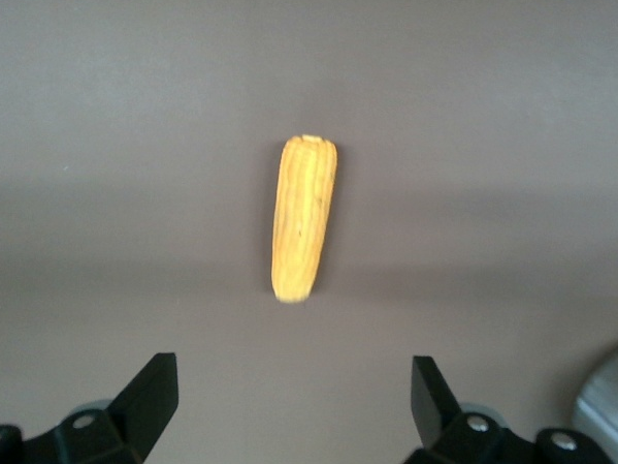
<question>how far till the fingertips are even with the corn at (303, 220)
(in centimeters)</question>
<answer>20 cm.</answer>
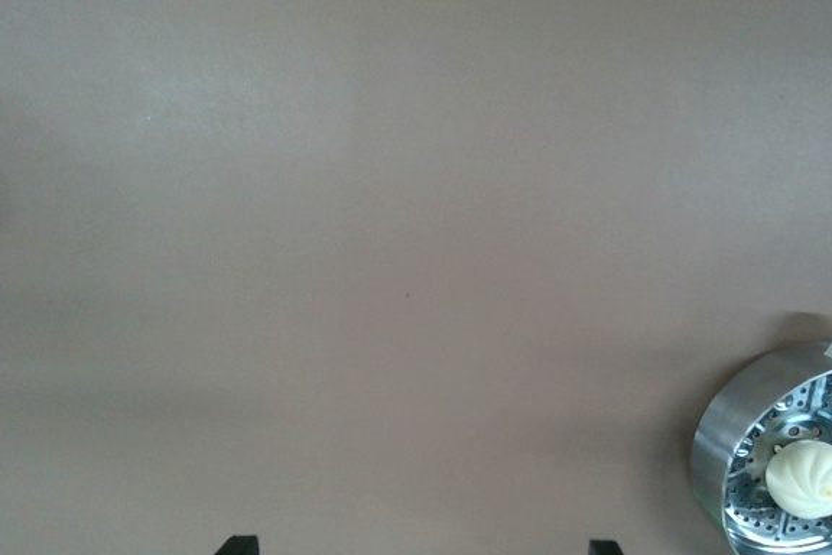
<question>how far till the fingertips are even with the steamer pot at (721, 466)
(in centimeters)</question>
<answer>34 cm.</answer>
